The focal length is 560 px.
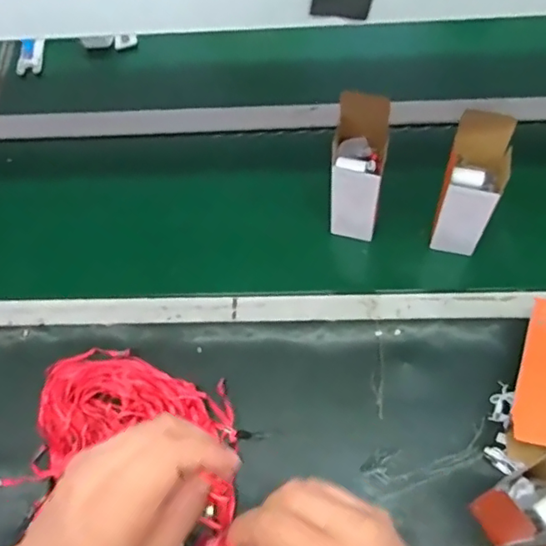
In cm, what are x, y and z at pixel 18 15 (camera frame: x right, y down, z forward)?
(-17.0, -17.3, 39.7)

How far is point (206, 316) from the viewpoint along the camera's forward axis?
83.3 cm

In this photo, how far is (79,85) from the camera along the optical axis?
1079 millimetres

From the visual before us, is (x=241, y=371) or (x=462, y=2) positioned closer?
(x=462, y=2)

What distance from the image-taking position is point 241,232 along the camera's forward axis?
0.98 m

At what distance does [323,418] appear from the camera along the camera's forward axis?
2.479 ft

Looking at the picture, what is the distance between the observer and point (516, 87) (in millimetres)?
1061

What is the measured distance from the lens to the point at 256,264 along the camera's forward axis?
0.96 meters

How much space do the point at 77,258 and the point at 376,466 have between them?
2.225 feet

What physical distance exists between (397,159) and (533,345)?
34.8cm

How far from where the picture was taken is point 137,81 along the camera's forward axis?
107.1cm

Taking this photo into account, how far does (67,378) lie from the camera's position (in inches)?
31.57

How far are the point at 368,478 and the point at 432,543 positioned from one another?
0.11 metres

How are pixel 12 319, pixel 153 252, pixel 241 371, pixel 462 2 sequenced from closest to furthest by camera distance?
pixel 462 2 → pixel 241 371 → pixel 12 319 → pixel 153 252

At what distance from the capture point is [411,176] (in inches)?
33.54

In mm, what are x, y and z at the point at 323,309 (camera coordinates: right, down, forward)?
(74, 54, 819)

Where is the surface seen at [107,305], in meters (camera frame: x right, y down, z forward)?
(-0.253, 0.051, 0.877)

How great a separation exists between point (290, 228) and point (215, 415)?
33.2cm

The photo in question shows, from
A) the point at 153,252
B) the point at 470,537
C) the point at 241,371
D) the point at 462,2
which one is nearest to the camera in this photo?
the point at 462,2

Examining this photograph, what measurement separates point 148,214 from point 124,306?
242mm

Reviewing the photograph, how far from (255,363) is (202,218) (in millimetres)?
339

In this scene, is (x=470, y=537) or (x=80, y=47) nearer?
(x=470, y=537)
